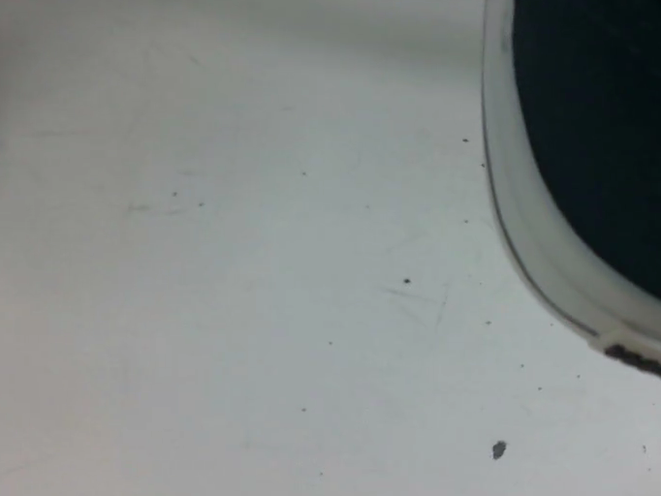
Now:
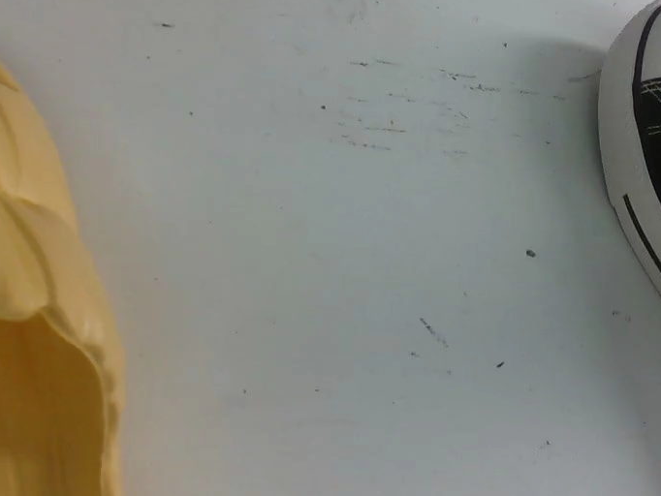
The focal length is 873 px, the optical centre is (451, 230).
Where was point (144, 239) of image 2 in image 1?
out of view
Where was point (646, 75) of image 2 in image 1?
out of view
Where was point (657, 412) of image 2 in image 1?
out of view
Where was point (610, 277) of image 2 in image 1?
out of view
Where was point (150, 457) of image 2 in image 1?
out of view
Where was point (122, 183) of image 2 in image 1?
out of view
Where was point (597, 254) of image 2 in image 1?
out of view
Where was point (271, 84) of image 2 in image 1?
out of view
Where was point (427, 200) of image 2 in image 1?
out of view
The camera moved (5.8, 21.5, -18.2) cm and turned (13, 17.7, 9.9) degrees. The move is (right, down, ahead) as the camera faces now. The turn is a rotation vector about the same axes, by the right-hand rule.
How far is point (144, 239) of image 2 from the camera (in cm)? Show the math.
Same point in image 1: out of view, so can't triangulate
Depth by eye ≈ 29.0 cm
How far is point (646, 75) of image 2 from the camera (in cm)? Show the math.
Same point in image 1: out of view, so can't triangulate
Depth by eye ≈ 38.4 cm
